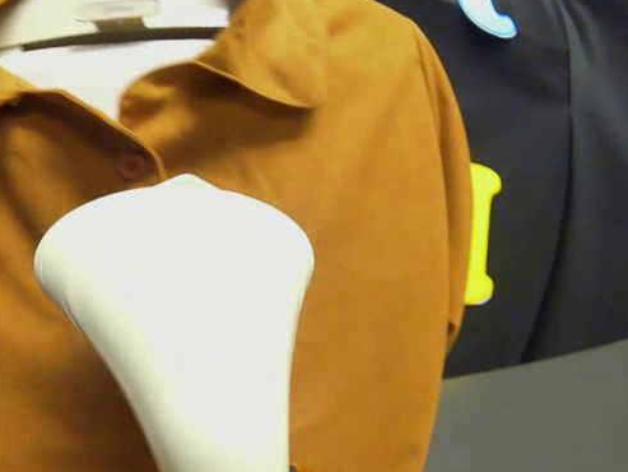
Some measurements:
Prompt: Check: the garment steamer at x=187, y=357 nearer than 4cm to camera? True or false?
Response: false

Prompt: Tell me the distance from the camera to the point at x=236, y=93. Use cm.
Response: 18.4cm

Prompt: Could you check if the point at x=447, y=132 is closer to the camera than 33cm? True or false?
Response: true

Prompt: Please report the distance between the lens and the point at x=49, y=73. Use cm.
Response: 15.8cm

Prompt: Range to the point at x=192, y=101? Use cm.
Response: 17.6cm

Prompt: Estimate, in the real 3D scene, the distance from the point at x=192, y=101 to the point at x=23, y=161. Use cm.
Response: 8.4cm

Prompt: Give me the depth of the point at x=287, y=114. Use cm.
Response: 20.0cm

